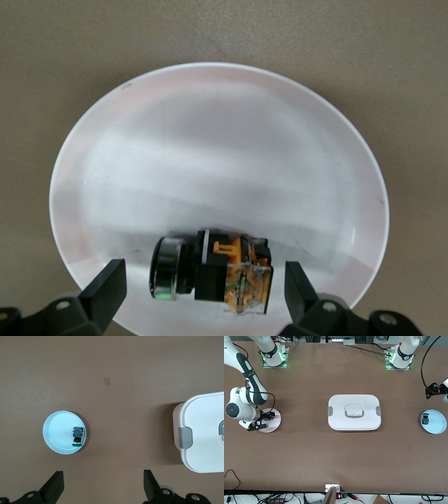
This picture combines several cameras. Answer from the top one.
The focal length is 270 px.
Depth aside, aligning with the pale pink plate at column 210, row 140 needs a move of 0.3 cm right and 7.7 cm up.
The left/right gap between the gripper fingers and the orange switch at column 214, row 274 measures 0.4 cm right.
